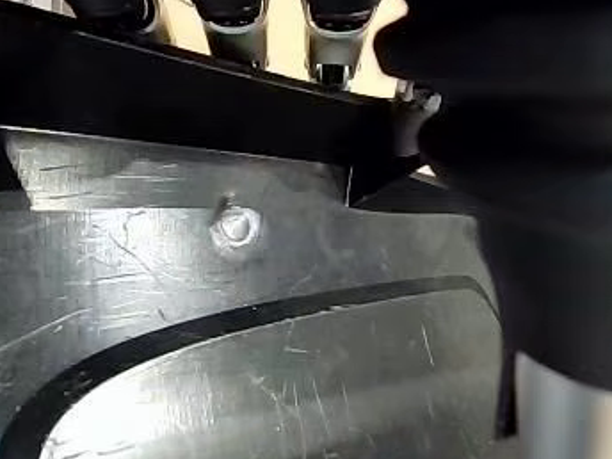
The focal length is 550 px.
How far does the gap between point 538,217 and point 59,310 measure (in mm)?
105

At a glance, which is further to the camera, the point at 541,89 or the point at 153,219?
the point at 153,219

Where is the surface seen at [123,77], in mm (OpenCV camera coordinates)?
(-42, -35, 127)

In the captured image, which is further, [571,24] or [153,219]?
[153,219]

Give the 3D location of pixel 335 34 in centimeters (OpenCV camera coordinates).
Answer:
(0.7, -4.8, 14.2)

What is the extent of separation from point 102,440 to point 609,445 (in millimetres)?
96

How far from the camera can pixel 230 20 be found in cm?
13.8

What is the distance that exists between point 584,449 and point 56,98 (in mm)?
123

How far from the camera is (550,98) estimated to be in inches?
2.18

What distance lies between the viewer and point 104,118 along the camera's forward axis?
0.454 ft

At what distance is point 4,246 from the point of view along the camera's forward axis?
122mm

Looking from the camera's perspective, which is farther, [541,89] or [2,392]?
[2,392]

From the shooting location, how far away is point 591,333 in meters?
0.061

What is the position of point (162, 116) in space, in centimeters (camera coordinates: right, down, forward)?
(-3.7, -2.9, 14.3)

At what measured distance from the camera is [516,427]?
0.280ft

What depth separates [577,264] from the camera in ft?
0.192

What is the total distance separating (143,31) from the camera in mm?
120

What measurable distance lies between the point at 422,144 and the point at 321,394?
93 mm

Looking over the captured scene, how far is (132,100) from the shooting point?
135 mm

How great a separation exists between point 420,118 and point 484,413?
9.0 cm

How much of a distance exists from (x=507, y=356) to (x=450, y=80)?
37mm
